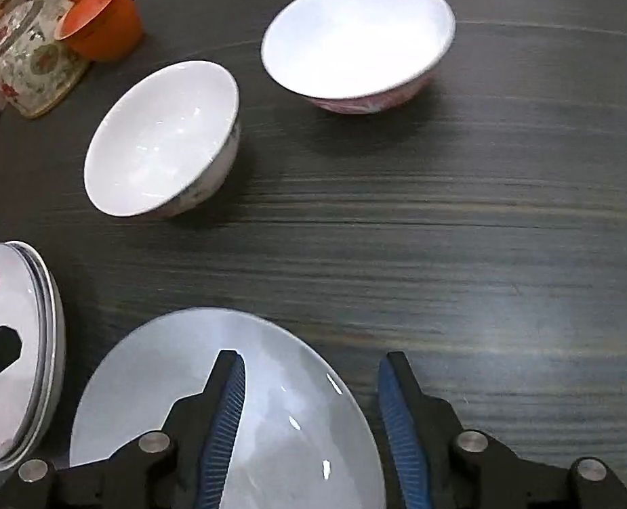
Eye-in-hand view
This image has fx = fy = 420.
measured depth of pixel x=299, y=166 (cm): 25.4
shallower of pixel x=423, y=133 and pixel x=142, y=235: pixel x=423, y=133
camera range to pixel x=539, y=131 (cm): 21.6
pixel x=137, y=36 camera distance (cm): 36.5
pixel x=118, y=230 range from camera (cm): 28.2
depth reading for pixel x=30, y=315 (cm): 26.6
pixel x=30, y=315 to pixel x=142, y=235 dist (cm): 11.6
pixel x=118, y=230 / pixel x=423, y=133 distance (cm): 22.1
